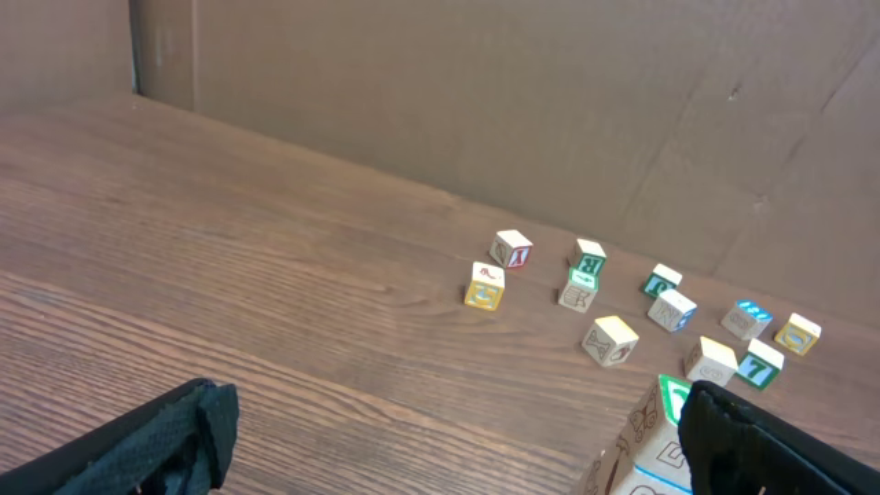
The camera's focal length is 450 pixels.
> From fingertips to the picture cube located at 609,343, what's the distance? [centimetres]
about 32.4 centimeters
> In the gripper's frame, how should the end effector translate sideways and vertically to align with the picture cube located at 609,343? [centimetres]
right: 14.4 centimeters, then down: 16.8 centimeters
